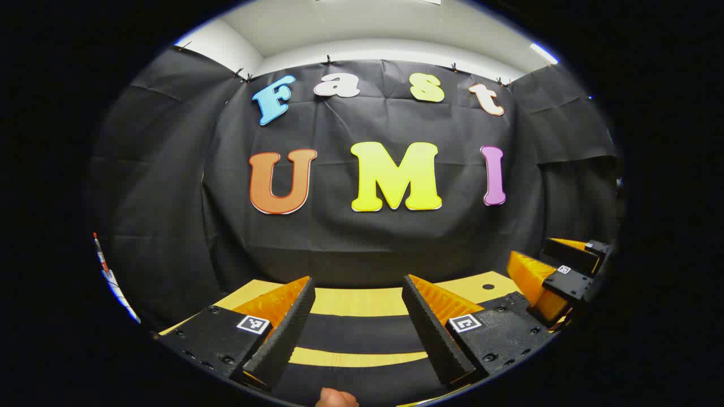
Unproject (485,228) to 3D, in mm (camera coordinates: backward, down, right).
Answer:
(-632, 100, 531)

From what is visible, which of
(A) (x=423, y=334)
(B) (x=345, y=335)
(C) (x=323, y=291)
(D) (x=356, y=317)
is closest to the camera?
(A) (x=423, y=334)

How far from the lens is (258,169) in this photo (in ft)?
2.088

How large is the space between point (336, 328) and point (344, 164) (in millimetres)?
600

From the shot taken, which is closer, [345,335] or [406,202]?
[345,335]

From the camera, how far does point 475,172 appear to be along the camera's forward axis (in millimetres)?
611

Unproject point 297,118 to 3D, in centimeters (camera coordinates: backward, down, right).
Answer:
(-64.3, -42.0, -26.0)

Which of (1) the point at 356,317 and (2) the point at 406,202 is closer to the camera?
(1) the point at 356,317

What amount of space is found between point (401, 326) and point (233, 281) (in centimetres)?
76.5

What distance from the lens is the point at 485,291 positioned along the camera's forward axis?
50.7 centimetres

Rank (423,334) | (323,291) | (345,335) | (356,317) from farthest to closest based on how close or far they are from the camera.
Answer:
(323,291) > (356,317) > (345,335) > (423,334)

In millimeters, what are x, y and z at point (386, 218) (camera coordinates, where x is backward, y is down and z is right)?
(-625, 44, 93)

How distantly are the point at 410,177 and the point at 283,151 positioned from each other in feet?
1.662

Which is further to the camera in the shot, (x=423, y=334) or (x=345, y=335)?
(x=345, y=335)

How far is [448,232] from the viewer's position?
0.629 meters

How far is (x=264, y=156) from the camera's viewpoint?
0.638 m

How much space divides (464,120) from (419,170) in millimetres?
380

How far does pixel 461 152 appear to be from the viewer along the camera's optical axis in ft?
2.099

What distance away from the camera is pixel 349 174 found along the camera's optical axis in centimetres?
63.4

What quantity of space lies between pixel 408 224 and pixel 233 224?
2.314 ft

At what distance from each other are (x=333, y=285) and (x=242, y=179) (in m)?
0.614

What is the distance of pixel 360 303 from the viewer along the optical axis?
1.709ft

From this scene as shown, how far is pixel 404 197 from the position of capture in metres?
0.632
